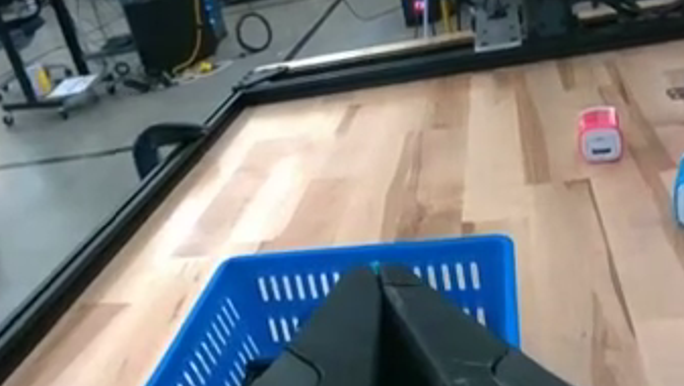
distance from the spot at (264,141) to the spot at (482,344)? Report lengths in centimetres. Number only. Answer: 61.6
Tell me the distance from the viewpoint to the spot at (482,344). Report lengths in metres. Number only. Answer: 0.077
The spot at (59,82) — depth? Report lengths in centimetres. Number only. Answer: 438.3
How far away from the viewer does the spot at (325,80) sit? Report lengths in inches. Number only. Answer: 30.3
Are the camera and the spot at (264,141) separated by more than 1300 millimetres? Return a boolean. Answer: false
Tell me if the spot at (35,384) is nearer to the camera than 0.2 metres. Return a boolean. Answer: false
